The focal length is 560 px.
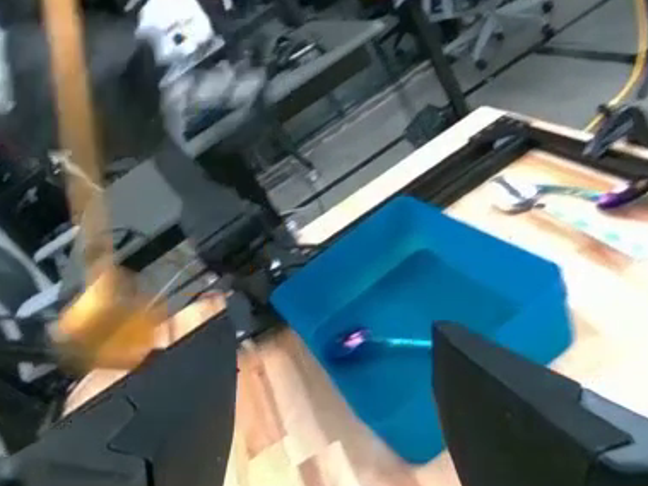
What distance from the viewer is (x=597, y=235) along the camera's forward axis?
0.516 metres

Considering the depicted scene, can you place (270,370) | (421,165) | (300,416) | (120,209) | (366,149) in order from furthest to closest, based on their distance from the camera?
(366,149), (120,209), (421,165), (270,370), (300,416)

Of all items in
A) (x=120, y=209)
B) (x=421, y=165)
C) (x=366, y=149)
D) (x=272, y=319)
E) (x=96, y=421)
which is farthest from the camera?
(x=366, y=149)

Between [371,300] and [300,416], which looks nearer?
[300,416]

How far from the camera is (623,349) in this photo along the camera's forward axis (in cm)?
41.6

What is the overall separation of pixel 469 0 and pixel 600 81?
118.0 cm

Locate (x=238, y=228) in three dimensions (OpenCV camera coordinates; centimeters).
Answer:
(-9.7, -1.6, 61.9)

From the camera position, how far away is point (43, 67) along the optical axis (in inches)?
9.81

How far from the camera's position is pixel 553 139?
66.1 cm

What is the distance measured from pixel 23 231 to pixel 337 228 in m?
3.159

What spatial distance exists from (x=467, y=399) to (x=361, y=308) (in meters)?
0.527

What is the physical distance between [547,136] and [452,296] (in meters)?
0.254

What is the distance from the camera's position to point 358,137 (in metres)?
3.463

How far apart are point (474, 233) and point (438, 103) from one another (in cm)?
276.8

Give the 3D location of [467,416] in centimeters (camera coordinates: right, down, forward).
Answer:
(2.3, 2.8, 9.0)

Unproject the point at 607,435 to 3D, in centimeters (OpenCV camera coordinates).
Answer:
(3.2, 2.2, 6.5)

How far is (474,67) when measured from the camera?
3415 mm

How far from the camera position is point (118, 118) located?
259 mm

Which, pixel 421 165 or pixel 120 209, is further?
pixel 120 209

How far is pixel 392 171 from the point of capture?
84.4 cm

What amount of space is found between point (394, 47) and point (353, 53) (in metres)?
2.850

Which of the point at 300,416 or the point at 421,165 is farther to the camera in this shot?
the point at 421,165

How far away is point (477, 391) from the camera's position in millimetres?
85
